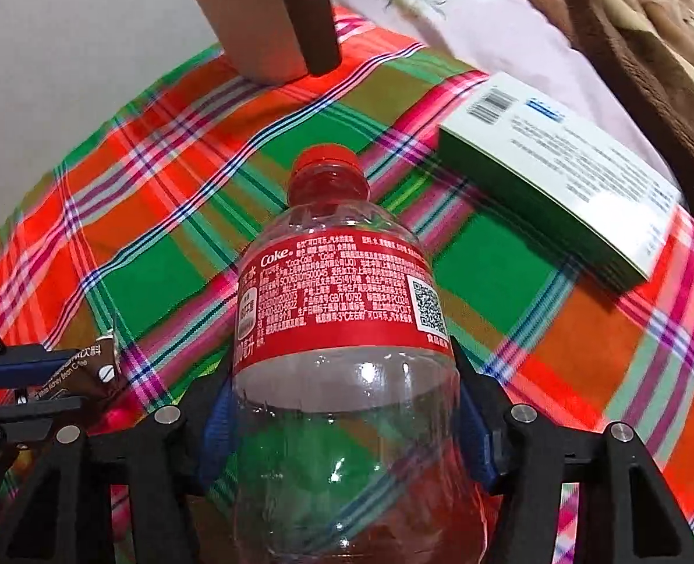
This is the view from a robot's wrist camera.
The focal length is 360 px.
> From the camera, how far is the spot at (182, 205)? (Unit: centimetres)
About 16.9 centimeters.
> In terms of distance from the camera, by what margin does the spot at (499, 194) exceed the empty Coke bottle seen at (349, 335)? (Unit: centimetres)
About 6.3 centimeters.
> Is the spot at (465, 432) at a shallower depth than the spot at (294, 41)? (Y/N)
Y.
> I'm checking: the spot at (466, 385) further than 4.9 centimeters from the camera? (Y/N)
Y.
> Depth reading at the spot at (149, 89)? (Unit: centimetres)
About 23.4 centimeters.
> At what distance from the camera does the spot at (208, 72) appear? (Unit: centimetres)
About 22.7 centimeters.
